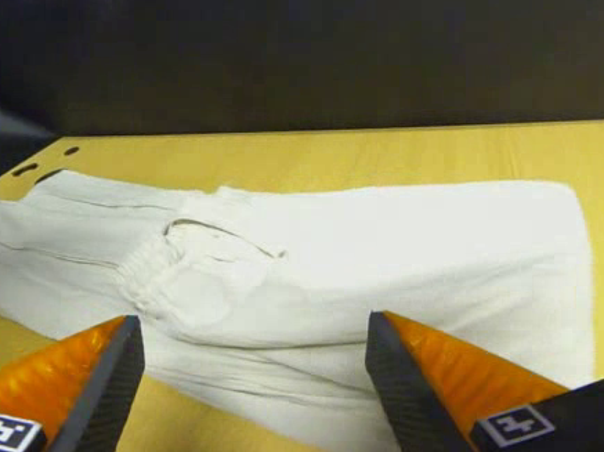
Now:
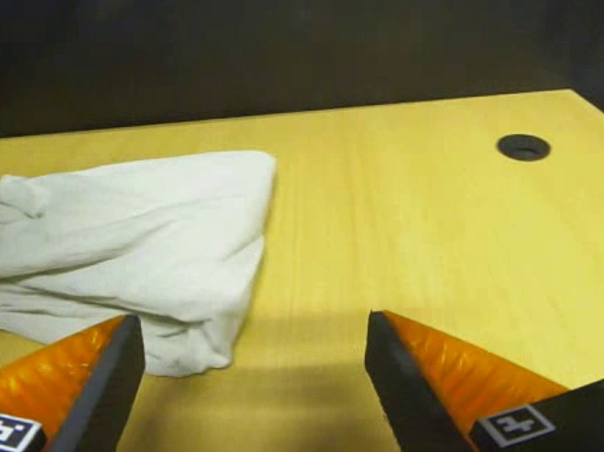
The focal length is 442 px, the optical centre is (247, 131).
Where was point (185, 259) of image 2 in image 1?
[539, 331]
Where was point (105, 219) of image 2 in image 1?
[405, 266]
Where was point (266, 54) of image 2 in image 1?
[547, 55]
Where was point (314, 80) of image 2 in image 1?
[591, 89]
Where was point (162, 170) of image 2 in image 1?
[457, 197]
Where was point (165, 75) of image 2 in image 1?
[425, 71]
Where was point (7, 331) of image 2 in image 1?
[258, 416]
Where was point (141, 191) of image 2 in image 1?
[441, 226]
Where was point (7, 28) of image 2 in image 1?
[223, 2]
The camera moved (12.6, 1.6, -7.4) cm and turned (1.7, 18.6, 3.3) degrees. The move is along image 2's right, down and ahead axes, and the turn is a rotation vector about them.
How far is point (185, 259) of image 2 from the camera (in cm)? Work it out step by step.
Same point in image 1: (539, 331)
Lens distortion: too large to triangulate
Depth ~ 26.3 cm
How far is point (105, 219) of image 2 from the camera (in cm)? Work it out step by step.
Same point in image 1: (405, 266)
Lens distortion: too large to triangulate
Depth ~ 31.9 cm
